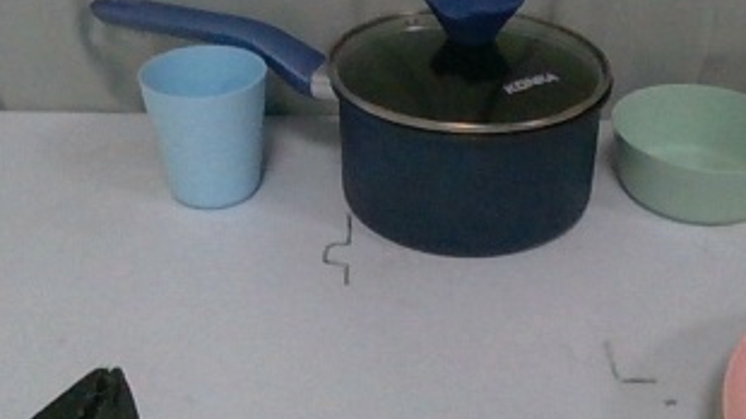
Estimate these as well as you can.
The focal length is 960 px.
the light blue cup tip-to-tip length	101 millimetres.
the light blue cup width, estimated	62 millimetres.
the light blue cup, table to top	87 millimetres.
